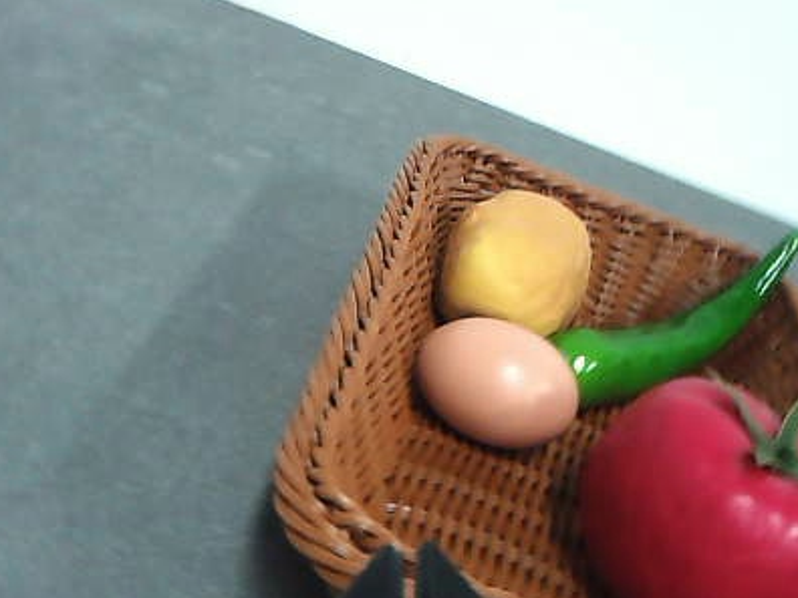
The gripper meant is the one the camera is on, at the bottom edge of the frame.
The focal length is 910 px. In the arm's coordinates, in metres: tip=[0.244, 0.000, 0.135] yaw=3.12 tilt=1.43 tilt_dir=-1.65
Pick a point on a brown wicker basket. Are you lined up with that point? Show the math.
Brown wicker basket: pixel (353, 411)
Spot straight below the gripper: below the image
Error right in the image ≈ 0.002 m
Error up in the image ≈ 0.118 m
Image right, in the arm's axes = (cos(yaw), sin(yaw)) = (cos(3.12), sin(3.12)) = (-1.000, 0.022)
Image up, in the arm's axes = (-sin(yaw), cos(yaw)) = (-0.022, -1.000)
Move = error right × image right + error up × image up = 0.002 × (-1.000, 0.022) + 0.118 × (-0.022, -1.000) = (-0.005, -0.118) m
New position = tip + move = (0.244, 0.000) + (-0.005, -0.118) = (0.239, -0.118) m
Length of the move = √((-0.005)² + (-0.118)²) = 0.118 m
Lined up (within 0.02 m)? 0.118 ≥ 0.02, so no
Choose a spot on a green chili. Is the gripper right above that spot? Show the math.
Green chili: pixel (678, 341)
Spot straight below the gripper: below the image
Error right in the image ≈ 0.143 m
Error up in the image ≈ 0.252 m
Image right, in the arm's axes = (cos(yaw), sin(yaw)) = (cos(3.12), sin(3.12)) = (-1.000, 0.022)
Image up, in the arm's axes = (-sin(yaw), cos(yaw)) = (-0.022, -1.000)
Move = error right × image right + error up × image up = 0.143 × (-1.000, 0.022) + 0.252 × (-0.022, -1.000) = (-0.149, -0.249) m
New position = tip + move = (0.244, 0.000) + (-0.149, -0.249) = (0.095, -0.249) m
Length of the move = √((-0.149)² + (-0.249)²) = 0.290 m
Lined up (within 0.02 m)? 0.290 ≥ 0.02, so no
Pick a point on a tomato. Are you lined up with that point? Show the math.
Tomato: pixel (726, 524)
Spot straight below the gripper: below the image
Error right in the image ≈ 0.105 m
Error up in the image ≈ 0.100 m
Image right, in the arm's axes = (cos(yaw), sin(yaw)) = (cos(3.12), sin(3.12)) = (-1.000, 0.022)
Image up, in the arm's axes = (-sin(yaw), cos(yaw)) = (-0.022, -1.000)
Move = error right × image right + error up × image up = 0.105 × (-1.000, 0.022) + 0.100 × (-0.022, -1.000) = (-0.107, -0.098) m
New position = tip + move = (0.244, 0.000) + (-0.107, -0.098) = (0.137, -0.098) m
Length of the move = √((-0.107)² + (-0.098)²) = 0.145 m
Lined up (within 0.02 m)? 0.145 ≥ 0.02, so no
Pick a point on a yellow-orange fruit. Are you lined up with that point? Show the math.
Yellow-orange fruit: pixel (516, 260)
Spot straight below the gripper: below the image
Error right in the image ≈ 0.057 m
Error up in the image ≈ 0.231 m
Image right, in the arm's axes = (cos(yaw), sin(yaw)) = (cos(3.12), sin(3.12)) = (-1.000, 0.022)
Image up, in the arm's axes = (-sin(yaw), cos(yaw)) = (-0.022, -1.000)
Move = error right × image right + error up × image up = 0.057 × (-1.000, 0.022) + 0.231 × (-0.022, -1.000) = (-0.062, -0.230) m
New position = tip + move = (0.244, 0.000) + (-0.062, -0.230) = (0.182, -0.230) m
Length of the move = √((-0.062)² + (-0.230)²) = 0.238 m
Lined up (within 0.02 m)? 0.238 ≥ 0.02, so no
